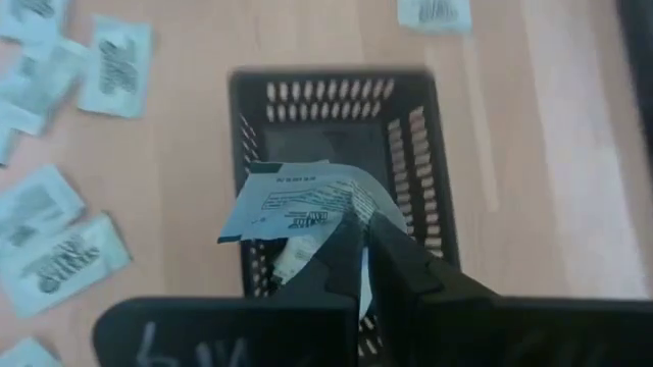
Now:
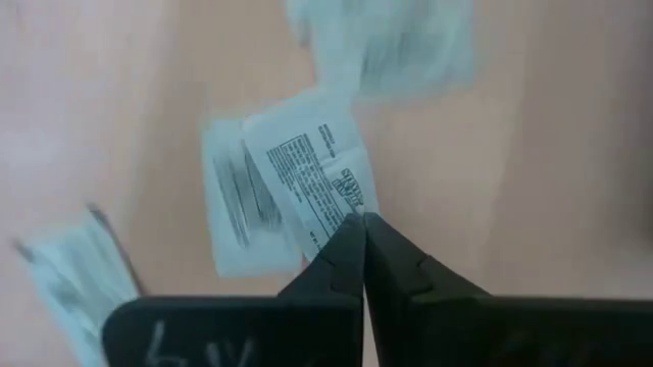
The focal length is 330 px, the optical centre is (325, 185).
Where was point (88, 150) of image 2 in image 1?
out of view
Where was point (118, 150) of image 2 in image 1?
out of view
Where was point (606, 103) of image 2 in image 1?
[206, 278]
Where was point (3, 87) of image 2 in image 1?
out of view
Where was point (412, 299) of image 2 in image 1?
on the gripper
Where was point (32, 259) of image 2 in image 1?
out of view
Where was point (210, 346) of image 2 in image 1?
on the gripper
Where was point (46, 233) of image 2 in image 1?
out of view
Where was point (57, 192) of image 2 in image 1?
out of view
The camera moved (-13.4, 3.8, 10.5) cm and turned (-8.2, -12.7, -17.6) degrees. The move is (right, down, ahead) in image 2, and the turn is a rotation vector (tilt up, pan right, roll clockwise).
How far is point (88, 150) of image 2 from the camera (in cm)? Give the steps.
Match in image 1: out of view, so can't triangulate
Depth by eye ≈ 11.7 cm
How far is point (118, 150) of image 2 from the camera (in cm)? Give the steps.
Match in image 1: out of view, so can't triangulate
Depth by eye ≈ 11.7 cm
